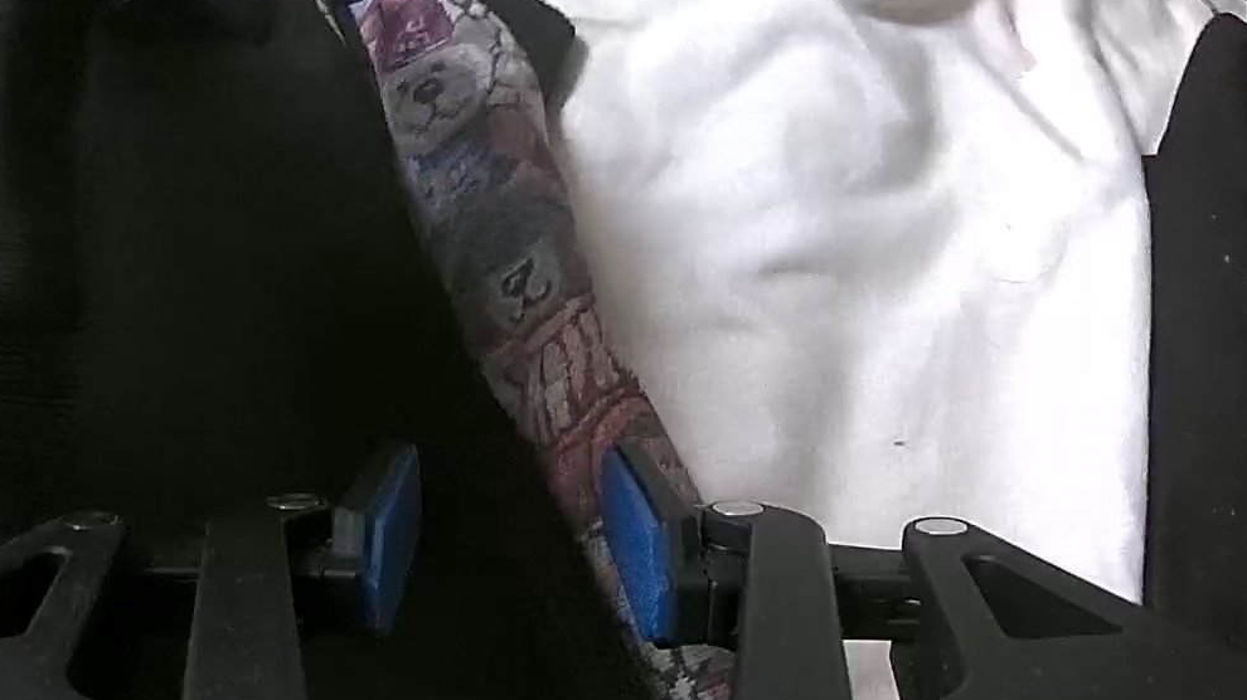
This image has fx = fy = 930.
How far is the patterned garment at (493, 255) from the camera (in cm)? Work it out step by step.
Real size: about 3.0 cm
Edges: (440, 276), (573, 225)
Apparent size = sqrt((573 - 440)^2 + (276 - 225)^2) = 142 px
Depth = focal length * real size / apparent size = 930 * 3.0 / 142 = 19.6 cm
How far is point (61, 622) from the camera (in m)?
0.065
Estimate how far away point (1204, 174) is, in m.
0.183
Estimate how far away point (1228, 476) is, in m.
0.140
